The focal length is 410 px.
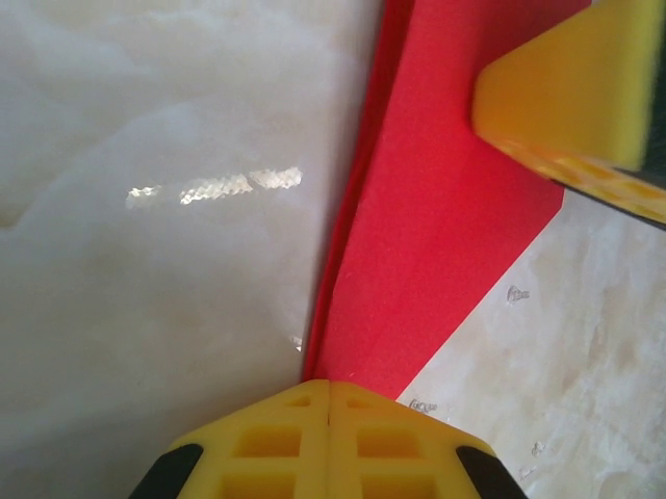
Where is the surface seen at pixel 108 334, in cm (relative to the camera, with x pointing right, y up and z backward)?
(-3.6, -1.4, -6.8)

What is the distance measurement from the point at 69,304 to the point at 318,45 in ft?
0.220

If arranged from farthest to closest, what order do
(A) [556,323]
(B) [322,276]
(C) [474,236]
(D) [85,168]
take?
1. (A) [556,323]
2. (C) [474,236]
3. (B) [322,276]
4. (D) [85,168]

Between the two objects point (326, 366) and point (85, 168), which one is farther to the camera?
point (326, 366)

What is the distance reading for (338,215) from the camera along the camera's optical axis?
0.091m

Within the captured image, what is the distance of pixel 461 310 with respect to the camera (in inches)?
4.79

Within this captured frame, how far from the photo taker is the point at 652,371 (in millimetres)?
234

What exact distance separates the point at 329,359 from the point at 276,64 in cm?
6.3

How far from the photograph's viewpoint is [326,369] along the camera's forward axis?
0.093 meters

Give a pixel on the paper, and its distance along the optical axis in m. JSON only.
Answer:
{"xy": [437, 208], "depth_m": 0.107}

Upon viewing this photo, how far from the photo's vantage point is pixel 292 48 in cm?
8.1

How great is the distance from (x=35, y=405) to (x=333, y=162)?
0.069 metres

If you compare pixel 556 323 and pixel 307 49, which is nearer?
pixel 307 49

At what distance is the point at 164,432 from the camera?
0.075m

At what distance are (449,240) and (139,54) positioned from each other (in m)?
0.084

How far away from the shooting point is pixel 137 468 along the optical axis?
0.239ft

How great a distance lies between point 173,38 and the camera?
0.068 m

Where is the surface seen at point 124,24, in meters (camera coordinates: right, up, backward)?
(-0.032, 0.036, -0.064)
